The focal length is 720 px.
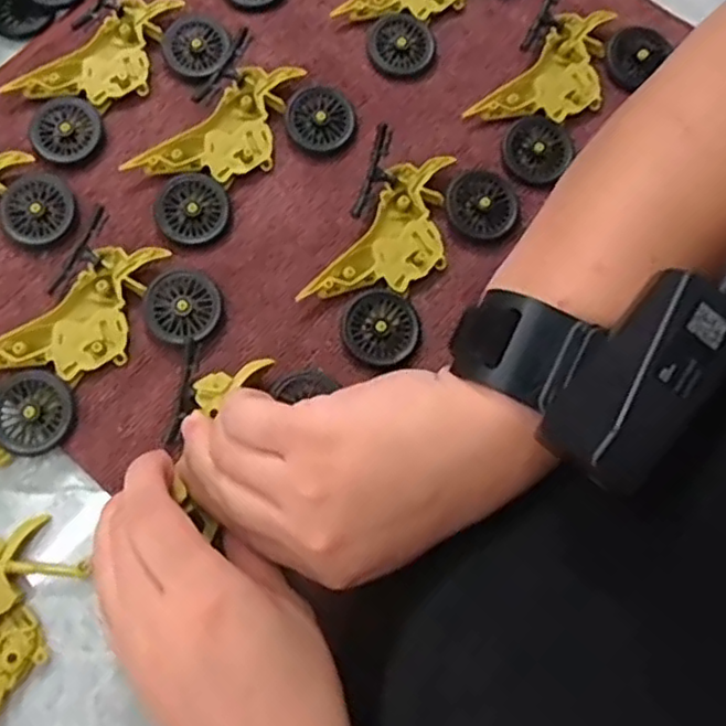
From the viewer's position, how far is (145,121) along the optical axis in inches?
14.44

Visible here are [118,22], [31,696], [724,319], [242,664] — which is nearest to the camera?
[724,319]

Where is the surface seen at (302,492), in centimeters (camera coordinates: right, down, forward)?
(-2.2, 4.5, 26.3)

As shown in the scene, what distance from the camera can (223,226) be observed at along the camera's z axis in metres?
0.355

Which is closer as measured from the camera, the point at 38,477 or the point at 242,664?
the point at 242,664

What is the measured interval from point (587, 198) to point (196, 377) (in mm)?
186

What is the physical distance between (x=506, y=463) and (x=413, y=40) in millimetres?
247

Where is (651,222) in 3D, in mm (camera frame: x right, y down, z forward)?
(101, -51, 262)

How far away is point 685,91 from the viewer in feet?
0.860

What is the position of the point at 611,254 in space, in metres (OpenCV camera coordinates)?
(0.088, -0.040, 0.264)

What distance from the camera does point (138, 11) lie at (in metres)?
0.365

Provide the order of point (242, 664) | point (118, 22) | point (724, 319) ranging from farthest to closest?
1. point (118, 22)
2. point (242, 664)
3. point (724, 319)

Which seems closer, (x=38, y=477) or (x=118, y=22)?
(x=38, y=477)

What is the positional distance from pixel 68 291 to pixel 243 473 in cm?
13.5

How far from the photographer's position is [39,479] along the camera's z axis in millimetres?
329

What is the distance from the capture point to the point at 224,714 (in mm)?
256

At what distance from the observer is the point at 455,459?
261mm

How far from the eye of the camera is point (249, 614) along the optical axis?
0.262m

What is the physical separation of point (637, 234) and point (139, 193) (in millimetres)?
235

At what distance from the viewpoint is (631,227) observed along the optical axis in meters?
0.265

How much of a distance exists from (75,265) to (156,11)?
15.3 centimetres

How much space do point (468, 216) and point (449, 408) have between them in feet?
0.464

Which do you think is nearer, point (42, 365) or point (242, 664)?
point (242, 664)
